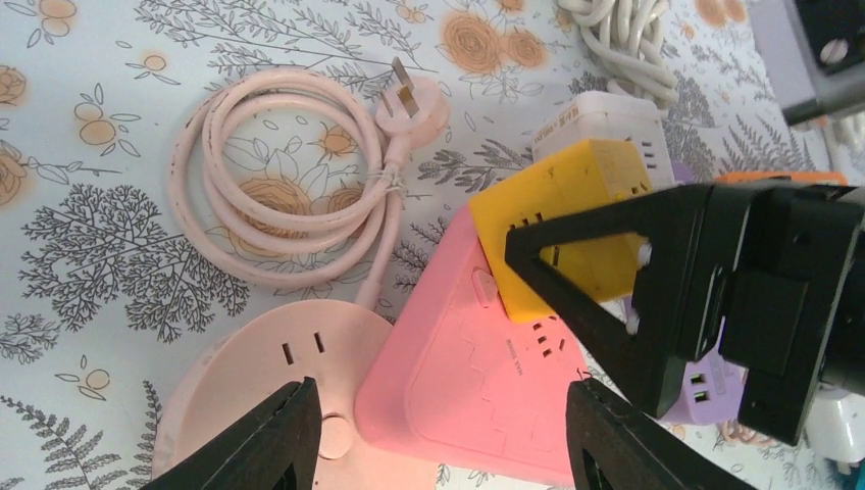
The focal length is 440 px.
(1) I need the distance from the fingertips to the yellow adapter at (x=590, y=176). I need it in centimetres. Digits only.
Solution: 10.1
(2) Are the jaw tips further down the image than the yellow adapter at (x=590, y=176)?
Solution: yes
